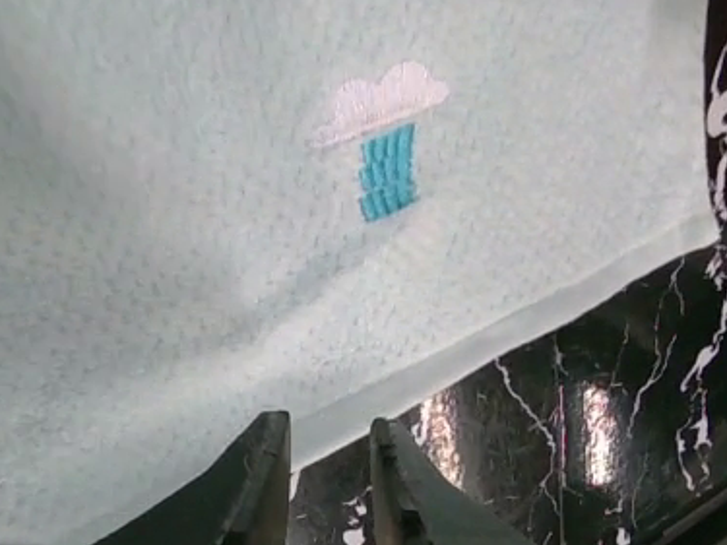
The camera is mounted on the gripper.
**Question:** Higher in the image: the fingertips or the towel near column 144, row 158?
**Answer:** The towel near column 144, row 158 is higher in the image.

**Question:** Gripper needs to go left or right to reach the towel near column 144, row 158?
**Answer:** Confirmed: left.

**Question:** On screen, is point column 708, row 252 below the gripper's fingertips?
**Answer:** No.

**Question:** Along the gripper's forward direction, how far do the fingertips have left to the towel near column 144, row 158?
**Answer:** The towel near column 144, row 158: 4.6 centimetres.

